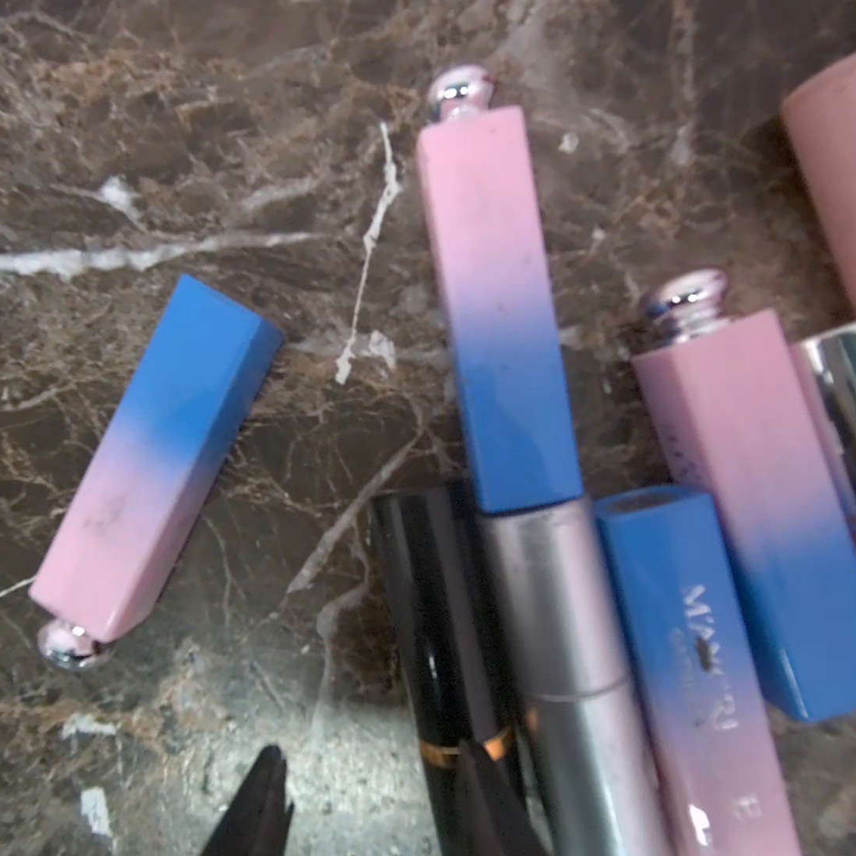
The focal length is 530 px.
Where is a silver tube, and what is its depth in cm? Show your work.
Position in the image: (591, 753)
Endpoints: (525, 720), (634, 695)
Apparent size = √((634 − 525)² + (720 − 695)²) = 112 px
True size ≈ 2.0 cm
Distance = focal length × true size / apparent size = 530 × 2.0 / 112 = 9.5 cm
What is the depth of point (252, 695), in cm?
12.4
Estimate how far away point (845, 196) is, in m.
0.10
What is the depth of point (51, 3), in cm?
12.6
